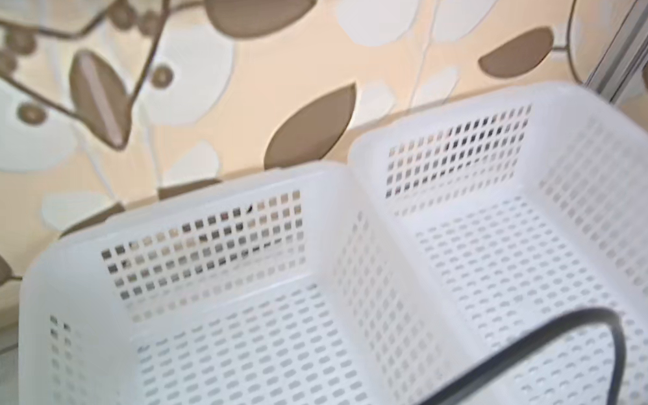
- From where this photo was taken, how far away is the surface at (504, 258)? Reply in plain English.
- About 43.6 centimeters from the camera.
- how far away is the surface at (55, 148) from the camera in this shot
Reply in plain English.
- That's 30.4 centimeters.
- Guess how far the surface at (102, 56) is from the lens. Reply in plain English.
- Maybe 28.3 centimeters.
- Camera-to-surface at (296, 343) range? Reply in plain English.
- Somewhere near 36.5 centimeters.
